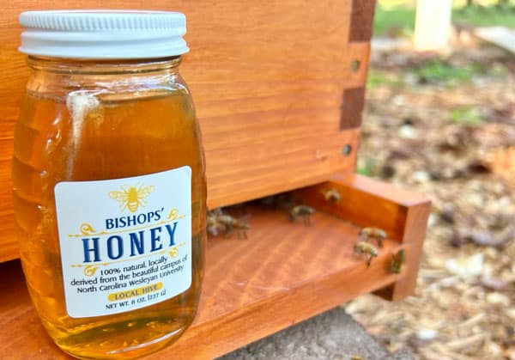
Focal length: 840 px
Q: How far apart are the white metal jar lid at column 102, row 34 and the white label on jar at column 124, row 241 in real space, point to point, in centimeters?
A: 8 cm
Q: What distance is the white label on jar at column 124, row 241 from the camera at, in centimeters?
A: 31 cm
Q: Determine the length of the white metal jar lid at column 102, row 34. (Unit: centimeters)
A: 5 cm
